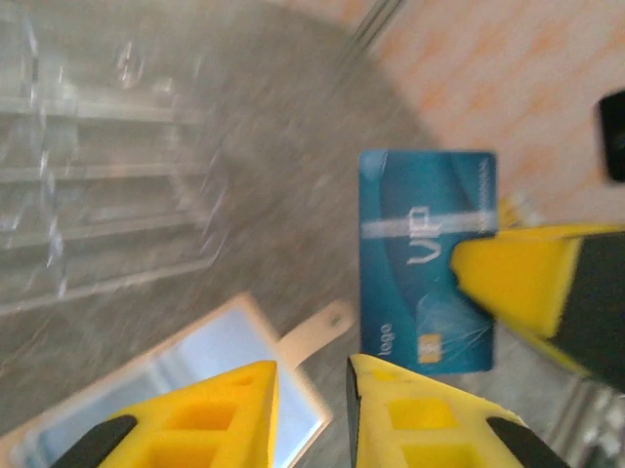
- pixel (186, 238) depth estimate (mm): 277
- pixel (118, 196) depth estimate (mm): 264
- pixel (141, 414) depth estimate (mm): 66
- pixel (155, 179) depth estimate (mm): 290
